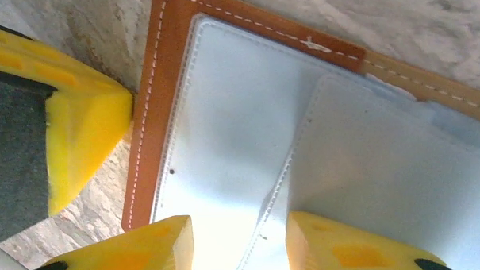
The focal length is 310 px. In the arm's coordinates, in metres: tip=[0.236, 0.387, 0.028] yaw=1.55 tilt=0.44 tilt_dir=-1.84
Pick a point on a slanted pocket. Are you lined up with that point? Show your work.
Slanted pocket: pixel (363, 157)
Where the gripper would land: (249, 214)
Error right in the image ≈ 0.031 m
Error up in the image ≈ 0.027 m
Image right, in the arm's axes = (cos(yaw), sin(yaw)) = (cos(1.55), sin(1.55)) = (0.021, 1.000)
Image up, in the arm's axes = (-sin(yaw), cos(yaw)) = (-1.000, 0.021)
Move = error right × image right + error up × image up = 0.031 × (0.021, 1.000) + 0.027 × (-1.000, 0.021) = (-0.026, 0.032) m
Target = tip + move = (0.236, 0.387) + (-0.026, 0.032) = (0.210, 0.419) m
Distance to move = √((-0.026)² + 0.032²) = 0.041 m
Lined up (within 0.02 m)? 0.041 ≥ 0.02, so no
